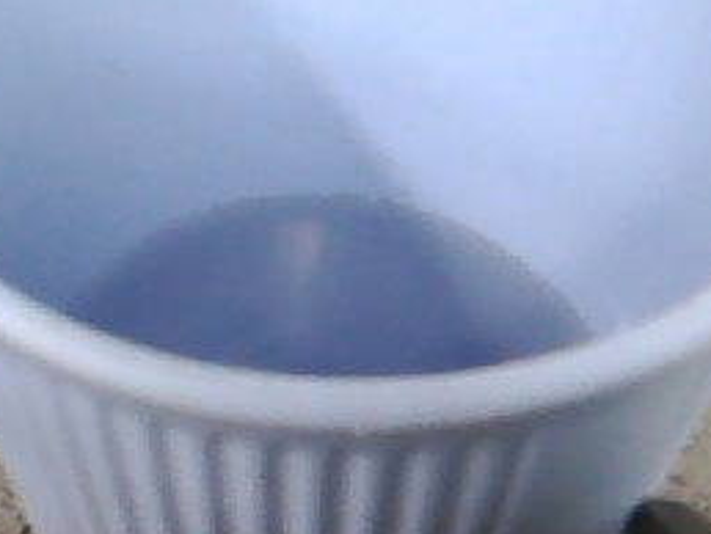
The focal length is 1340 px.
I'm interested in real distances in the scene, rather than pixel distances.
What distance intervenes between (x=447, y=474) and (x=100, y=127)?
0.226 ft

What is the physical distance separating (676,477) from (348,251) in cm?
8.0

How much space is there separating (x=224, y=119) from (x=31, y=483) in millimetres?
53

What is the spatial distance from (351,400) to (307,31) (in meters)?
0.072

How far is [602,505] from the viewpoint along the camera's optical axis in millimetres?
108

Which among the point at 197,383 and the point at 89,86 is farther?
the point at 89,86

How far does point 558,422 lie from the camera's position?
0.091 m

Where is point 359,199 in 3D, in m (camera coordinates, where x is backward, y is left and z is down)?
(-0.158, 0.000, -0.008)

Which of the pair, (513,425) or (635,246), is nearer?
(513,425)

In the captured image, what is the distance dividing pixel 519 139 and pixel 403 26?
18mm

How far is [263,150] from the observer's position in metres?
0.155

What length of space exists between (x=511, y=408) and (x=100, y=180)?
7.2 cm

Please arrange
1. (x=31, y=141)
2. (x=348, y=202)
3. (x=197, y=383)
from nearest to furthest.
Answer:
(x=197, y=383) < (x=31, y=141) < (x=348, y=202)

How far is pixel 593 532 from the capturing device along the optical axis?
4.45 inches

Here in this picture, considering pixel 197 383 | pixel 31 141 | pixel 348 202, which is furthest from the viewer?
pixel 348 202

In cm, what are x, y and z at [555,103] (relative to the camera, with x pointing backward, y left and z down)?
(-14.5, -2.1, -1.7)

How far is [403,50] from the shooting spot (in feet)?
0.492

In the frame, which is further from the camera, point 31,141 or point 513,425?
point 31,141

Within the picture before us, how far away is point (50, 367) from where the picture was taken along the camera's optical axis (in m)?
0.089

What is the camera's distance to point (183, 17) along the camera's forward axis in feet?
0.477

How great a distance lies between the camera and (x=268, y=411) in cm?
8.6

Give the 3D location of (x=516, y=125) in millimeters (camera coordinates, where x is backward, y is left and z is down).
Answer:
(-149, -17, -15)

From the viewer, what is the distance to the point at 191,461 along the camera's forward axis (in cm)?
9.2
